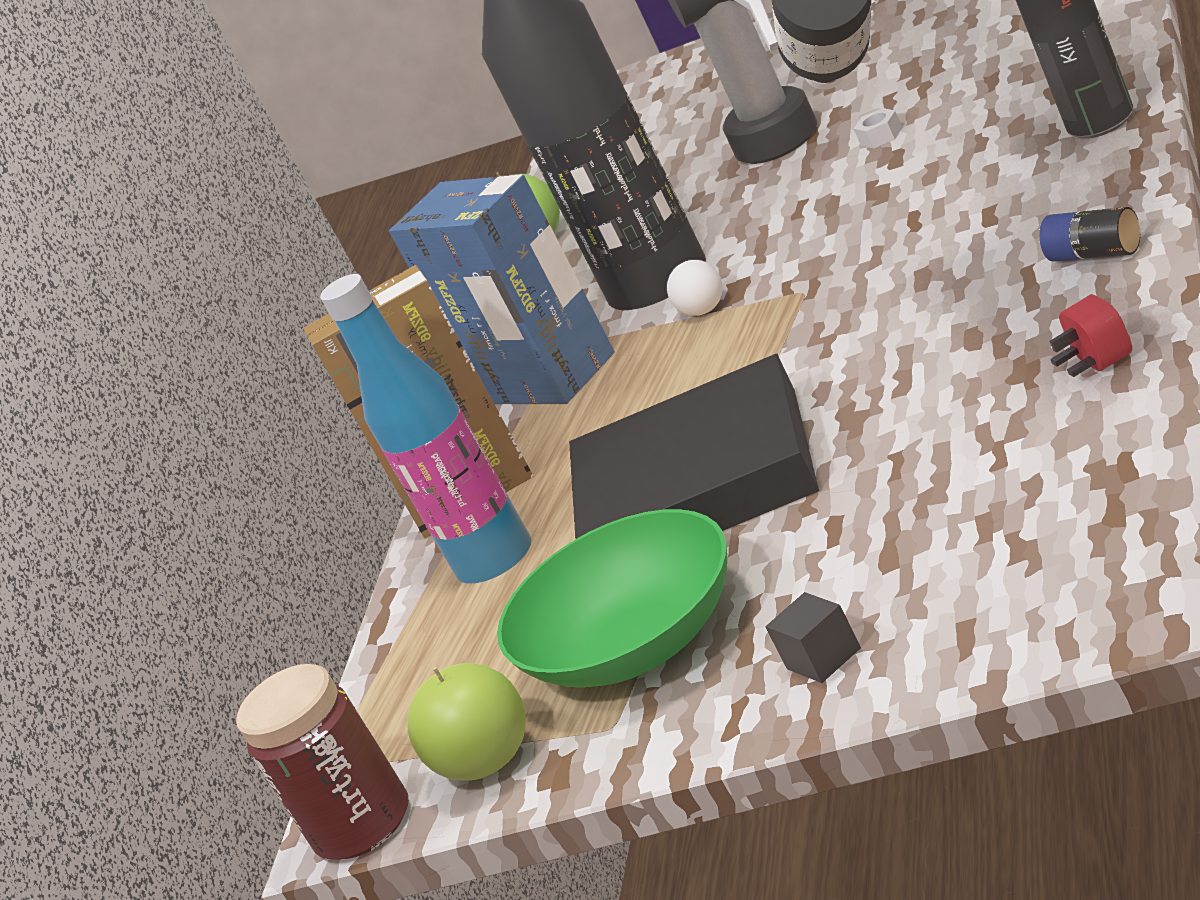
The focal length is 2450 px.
<question>For this image, determine the depth of the bottle at [428, 442].</question>
<answer>5.4 ft.</answer>
<question>Is the bowl at [616, 599] less than 2 ft away from where the picture was taken? Reply YES or NO.</question>
<answer>NO.</answer>
<question>Determine whether the cube at [813, 637] is located at a distance greater than 8 ft from the camera. Reply YES or NO.</question>
<answer>NO.</answer>
<question>Order the spot at pixel [553, 210] and the jar at [322, 762] by distance to the camera: which is closest?</question>
<answer>The jar at [322, 762].</answer>
<question>Estimate how far from the lens the spot at pixel [257, 199] is.</question>
<answer>8.0 ft.</answer>
